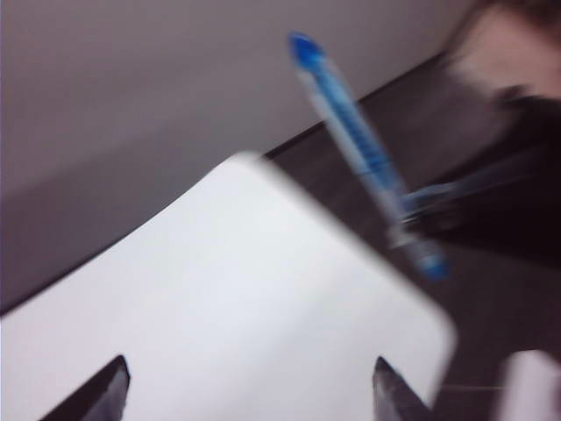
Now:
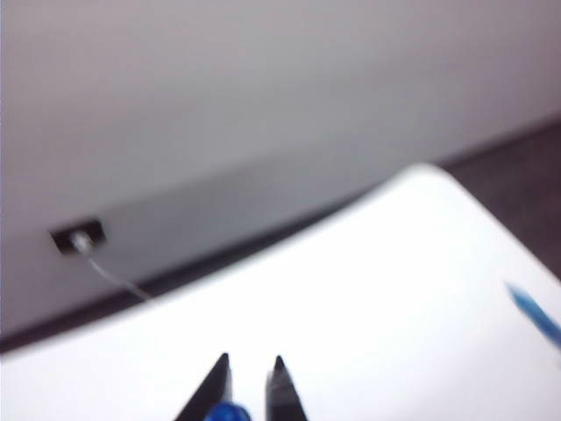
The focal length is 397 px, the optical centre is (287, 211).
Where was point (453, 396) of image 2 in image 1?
[273, 356]
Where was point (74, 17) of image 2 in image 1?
out of view
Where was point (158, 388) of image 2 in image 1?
out of view
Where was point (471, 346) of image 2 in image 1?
[284, 310]
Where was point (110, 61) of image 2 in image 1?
out of view
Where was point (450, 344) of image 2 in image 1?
[267, 313]
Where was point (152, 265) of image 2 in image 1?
out of view
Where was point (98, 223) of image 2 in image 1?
out of view
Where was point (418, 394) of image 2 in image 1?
[243, 363]
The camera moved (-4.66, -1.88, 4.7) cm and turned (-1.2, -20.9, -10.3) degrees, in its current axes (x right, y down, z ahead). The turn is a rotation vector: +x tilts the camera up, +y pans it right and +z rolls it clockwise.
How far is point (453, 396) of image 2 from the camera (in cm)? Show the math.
Match in image 1: (273, 356)
Lens distortion: small
With the camera's turn undone = (273, 356) rotated by (1.2, 20.9, 10.3) degrees = (395, 361)
Disparity in x = 395 − 453 = -58 px
Pixels from centre = 395 − 287 = 108 px
Depth = (focal length × move right − pixels from centre × move ahead) / disparity = (397 × (-4.66) − 108 × 4.7) / (-58) = (-1850.02 − 507.6) / (-58) = -2357.62 / (-58) = 40.6 cm
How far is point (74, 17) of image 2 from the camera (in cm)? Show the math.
Match in image 1: out of view, so can't triangulate
Depth by eye ≈ 46.9 cm
